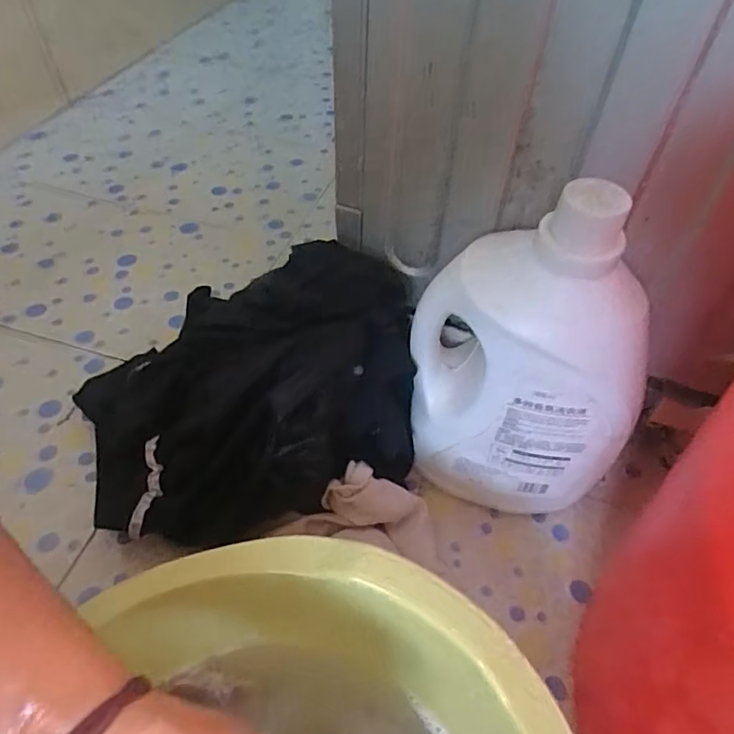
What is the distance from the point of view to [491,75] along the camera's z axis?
41.9 cm

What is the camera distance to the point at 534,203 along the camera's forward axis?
458 mm

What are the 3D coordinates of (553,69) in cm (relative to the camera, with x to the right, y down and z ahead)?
(13.5, -21.6, 39.3)

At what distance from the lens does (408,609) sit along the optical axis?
34.7 cm

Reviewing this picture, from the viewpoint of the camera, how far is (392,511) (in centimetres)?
52.3

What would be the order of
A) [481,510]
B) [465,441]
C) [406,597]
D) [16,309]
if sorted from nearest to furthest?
1. [406,597]
2. [465,441]
3. [481,510]
4. [16,309]

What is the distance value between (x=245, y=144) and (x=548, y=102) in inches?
32.40

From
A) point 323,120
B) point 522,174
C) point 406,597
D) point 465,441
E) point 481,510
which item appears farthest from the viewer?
point 323,120

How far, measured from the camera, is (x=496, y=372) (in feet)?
1.418

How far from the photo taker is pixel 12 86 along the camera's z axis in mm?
1163

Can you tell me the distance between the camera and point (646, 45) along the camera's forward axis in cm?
35.9

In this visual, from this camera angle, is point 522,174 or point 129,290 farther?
point 129,290

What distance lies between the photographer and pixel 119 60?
3.624ft

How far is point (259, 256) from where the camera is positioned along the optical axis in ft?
2.729

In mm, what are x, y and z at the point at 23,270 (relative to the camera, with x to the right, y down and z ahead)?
(-501, -141, 792)

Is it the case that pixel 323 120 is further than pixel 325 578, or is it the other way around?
pixel 323 120

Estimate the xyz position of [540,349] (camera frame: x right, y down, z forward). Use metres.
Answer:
(0.127, -0.013, 0.398)

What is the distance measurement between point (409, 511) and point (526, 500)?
123mm

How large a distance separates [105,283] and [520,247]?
635 mm

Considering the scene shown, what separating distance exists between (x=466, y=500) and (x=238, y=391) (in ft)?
0.878

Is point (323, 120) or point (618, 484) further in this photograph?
point (323, 120)

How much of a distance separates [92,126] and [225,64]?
452 mm

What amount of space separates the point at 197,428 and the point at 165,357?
3.60 inches
